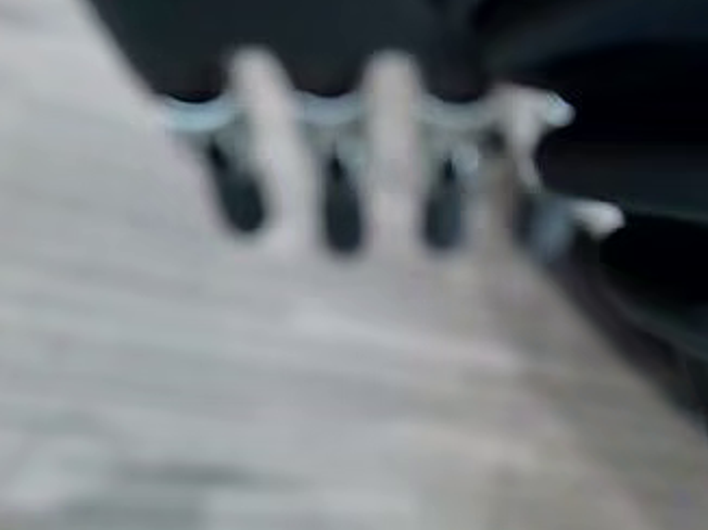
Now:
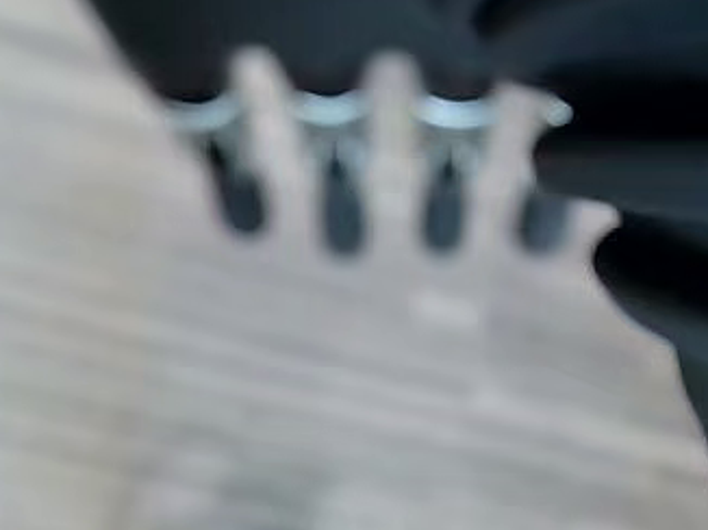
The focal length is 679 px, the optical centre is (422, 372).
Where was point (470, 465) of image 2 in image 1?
[284, 384]
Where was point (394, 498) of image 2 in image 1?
[209, 420]
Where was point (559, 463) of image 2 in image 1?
[370, 377]
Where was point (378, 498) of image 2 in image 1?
[194, 421]
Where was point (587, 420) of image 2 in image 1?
[395, 336]
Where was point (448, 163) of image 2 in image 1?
on the gripper
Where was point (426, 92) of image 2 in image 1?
on the gripper
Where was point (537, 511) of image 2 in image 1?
[351, 422]
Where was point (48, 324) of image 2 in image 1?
out of view
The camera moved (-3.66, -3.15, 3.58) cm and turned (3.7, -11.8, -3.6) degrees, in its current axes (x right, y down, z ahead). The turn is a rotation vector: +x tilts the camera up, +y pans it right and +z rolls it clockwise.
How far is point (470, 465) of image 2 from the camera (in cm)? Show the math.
Match in image 1: (284, 384)
Lens distortion: small
With the camera's turn undone = (284, 384) rotated by (-3.7, 11.8, 3.6) degrees = (424, 423)
Parallax in x = 424 - 470 = -46 px
Pixels from centre = 424 - 422 = 2 px
Depth = (focal length × move right - pixels from centre × move ahead) / parallax = (679 × (-3.66) - 2 × 3.58) / (-46) = (-2485.14 - 7.16) / (-46) = -2492.3 / (-46) = 54.2 cm
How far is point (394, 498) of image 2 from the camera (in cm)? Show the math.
Match in image 1: (209, 420)
Lens distortion: small
With the camera's turn undone = (209, 420) rotated by (-3.7, 11.8, 3.6) degrees = (351, 453)
Parallax in y = 453 - 498 = -45 px
Pixels from centre = 453 - 372 = 81 px
Depth = (focal length × move down - pixels from centre × move ahead) / parallax = (679 × (-3.15) - 81 × 3.58) / (-45) = (-2138.85 - 289.98) / (-45) = -2428.83 / (-45) = 54.0 cm
